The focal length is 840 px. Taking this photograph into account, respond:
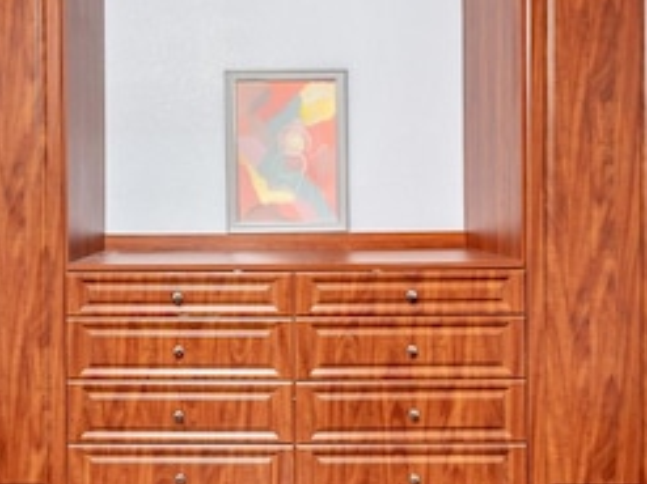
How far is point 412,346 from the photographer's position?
9.61 feet

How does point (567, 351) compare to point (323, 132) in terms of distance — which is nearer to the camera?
point (567, 351)

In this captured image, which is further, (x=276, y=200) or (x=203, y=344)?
(x=276, y=200)

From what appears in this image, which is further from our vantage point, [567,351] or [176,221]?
[176,221]

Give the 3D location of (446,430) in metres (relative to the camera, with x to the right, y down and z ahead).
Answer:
(0.40, 0.63, 2.95)

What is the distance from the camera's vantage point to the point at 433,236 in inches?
141

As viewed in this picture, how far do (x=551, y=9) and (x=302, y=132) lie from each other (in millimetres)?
1103

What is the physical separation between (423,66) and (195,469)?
185 cm

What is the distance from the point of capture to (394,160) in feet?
11.7

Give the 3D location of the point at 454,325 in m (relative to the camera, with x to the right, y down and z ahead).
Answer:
(0.43, 0.28, 2.94)

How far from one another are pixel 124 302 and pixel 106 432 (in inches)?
17.7

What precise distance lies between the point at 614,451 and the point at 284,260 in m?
1.27

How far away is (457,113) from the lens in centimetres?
358

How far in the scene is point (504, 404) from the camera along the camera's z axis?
2.96m

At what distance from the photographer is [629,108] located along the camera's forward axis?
114 inches

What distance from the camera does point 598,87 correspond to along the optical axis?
2898 mm

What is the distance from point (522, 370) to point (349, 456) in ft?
2.13

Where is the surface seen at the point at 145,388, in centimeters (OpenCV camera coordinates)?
(-62, 50, 286)

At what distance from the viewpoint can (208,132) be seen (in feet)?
11.4

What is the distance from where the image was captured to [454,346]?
2.94m

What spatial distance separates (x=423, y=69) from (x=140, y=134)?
47.9 inches
